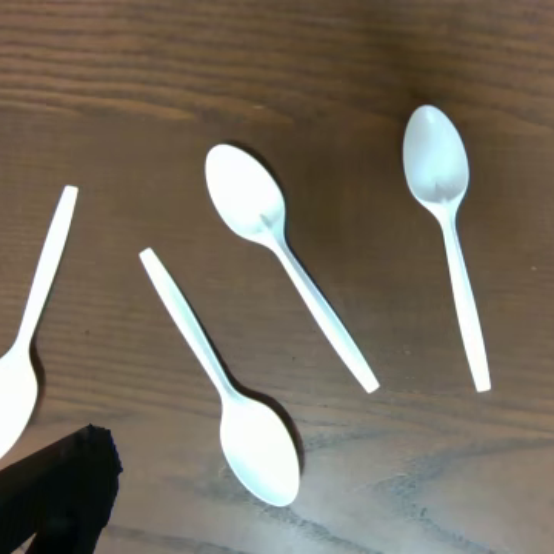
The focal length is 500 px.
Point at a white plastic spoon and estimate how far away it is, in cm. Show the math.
Position in the image: (436, 160)
Edge pixels: (424, 106), (481, 391)
Apparent size = √((481 - 424)² + (391 - 106)²) = 291 px
Physical size ≈ 17.1 cm
Depth = focal length · physical size / apparent size = 500 · 17.1 / 291 = 29.4 cm
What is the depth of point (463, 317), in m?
0.296
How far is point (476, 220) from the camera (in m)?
0.302
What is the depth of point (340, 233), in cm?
30.3
